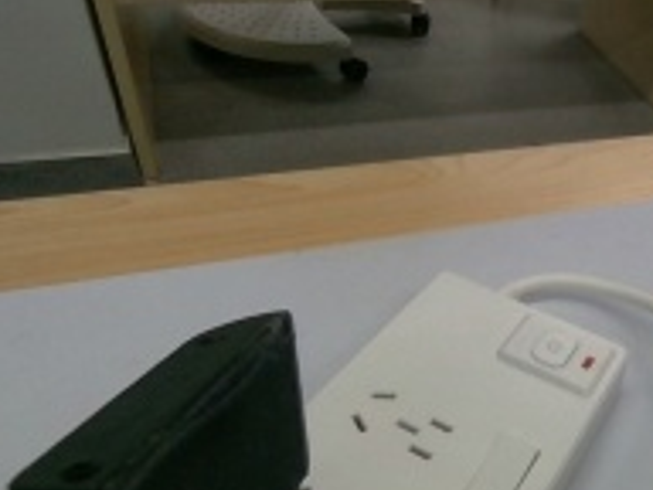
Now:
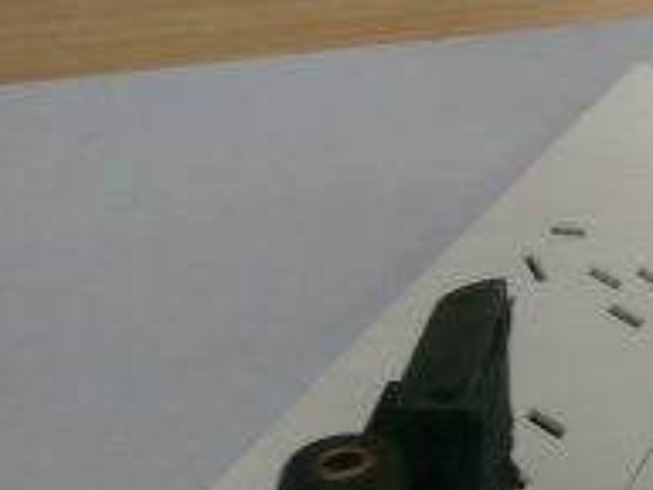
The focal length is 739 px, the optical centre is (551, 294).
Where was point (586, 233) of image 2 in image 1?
[396, 396]
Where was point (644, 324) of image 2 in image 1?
[432, 457]
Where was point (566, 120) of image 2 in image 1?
[396, 310]
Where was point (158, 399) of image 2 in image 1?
out of view
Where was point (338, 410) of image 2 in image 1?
out of view
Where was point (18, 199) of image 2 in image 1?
out of view
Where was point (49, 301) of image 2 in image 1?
out of view
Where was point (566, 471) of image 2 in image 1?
out of view
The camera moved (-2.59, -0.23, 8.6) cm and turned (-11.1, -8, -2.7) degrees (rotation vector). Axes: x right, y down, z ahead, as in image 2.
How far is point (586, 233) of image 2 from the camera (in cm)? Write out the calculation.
In image 1: (396, 396)
Lens distortion: small
With the camera's turn undone = (396, 396) rotated by (11.1, 8, 2.7) degrees = (501, 247)
Shift in x = 501 - 586 = -85 px
Pixels from centre = 501 - 551 = -50 px
Depth = (focal length * move right - pixels from centre * move ahead) / shift = (739 * (-2.59) - (-50) * 8.6) / (-85) = (-1914.01 - (-430)) / (-85) = -1484.01 / (-85) = 17.5 cm
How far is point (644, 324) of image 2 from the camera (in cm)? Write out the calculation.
In image 1: (432, 457)
Lens distortion: small
With the camera's turn undone = (432, 457) rotated by (11.1, 8, 2.7) degrees = (534, 307)
Shift in x = 534 - 644 = -110 px
Pixels from centre = 534 - 551 = -17 px
Depth = (focal length * move right - pixels from centre * move ahead) / shift = (739 * (-2.59) - (-17) * 8.6) / (-110) = (-1914.01 - (-146.2)) / (-110) = -1767.81 / (-110) = 16.1 cm
